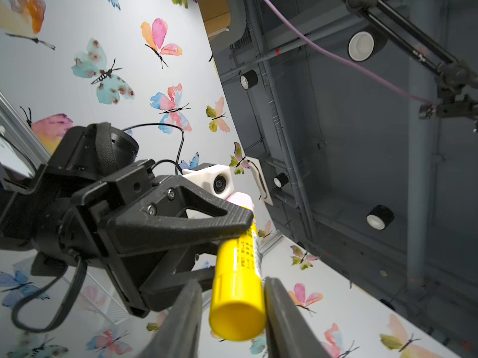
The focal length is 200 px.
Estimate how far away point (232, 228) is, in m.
0.111
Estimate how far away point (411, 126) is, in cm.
131.1
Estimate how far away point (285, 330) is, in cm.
6.3
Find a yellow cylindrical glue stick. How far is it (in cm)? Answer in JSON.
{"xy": [237, 316], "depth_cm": 7.9}
